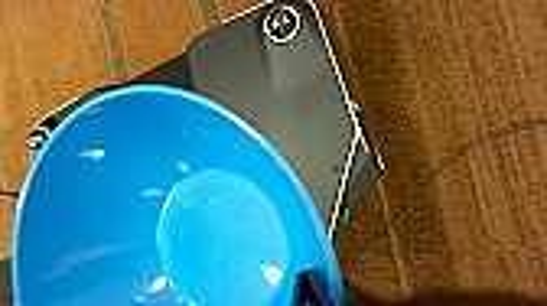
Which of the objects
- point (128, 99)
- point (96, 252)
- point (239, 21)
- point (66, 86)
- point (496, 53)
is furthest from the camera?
point (66, 86)

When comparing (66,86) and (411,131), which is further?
(66,86)

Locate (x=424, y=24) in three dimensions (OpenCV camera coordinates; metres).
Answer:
(0.326, -0.277, 0.630)

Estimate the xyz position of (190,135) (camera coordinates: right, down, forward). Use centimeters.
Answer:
(-4.6, -1.0, 16.6)

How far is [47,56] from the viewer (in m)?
0.957

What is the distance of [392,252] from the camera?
0.661m

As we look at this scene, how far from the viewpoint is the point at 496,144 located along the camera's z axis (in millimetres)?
601

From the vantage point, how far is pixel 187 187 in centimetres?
18.9

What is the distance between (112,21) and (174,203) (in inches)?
35.80

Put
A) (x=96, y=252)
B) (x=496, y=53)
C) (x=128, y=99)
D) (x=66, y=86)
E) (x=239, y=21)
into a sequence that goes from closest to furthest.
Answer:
1. (x=128, y=99)
2. (x=96, y=252)
3. (x=239, y=21)
4. (x=496, y=53)
5. (x=66, y=86)

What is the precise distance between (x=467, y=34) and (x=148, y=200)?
0.698 m

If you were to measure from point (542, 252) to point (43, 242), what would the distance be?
2.625 feet

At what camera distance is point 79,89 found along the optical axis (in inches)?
36.30

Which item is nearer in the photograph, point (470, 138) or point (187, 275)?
point (187, 275)

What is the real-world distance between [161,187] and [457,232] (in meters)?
0.650

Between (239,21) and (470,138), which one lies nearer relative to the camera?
(239,21)

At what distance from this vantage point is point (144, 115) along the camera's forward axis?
6.21 inches

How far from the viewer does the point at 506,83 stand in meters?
0.594

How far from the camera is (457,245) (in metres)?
0.625

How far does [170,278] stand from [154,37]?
815mm

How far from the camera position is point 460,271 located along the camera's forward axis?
62.5 centimetres

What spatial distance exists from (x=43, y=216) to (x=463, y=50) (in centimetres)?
73.5

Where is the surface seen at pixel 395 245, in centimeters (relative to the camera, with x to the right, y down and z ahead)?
(27.5, 20.9, 65.9)
